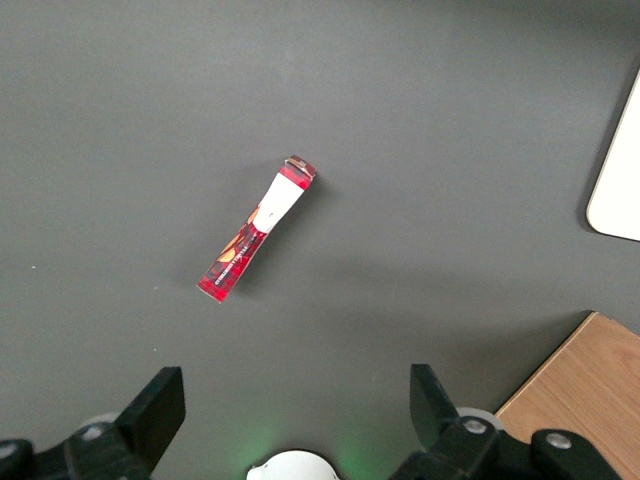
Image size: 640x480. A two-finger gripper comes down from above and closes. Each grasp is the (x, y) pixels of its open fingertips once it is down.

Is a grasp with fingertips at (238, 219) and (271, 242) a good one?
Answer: Yes

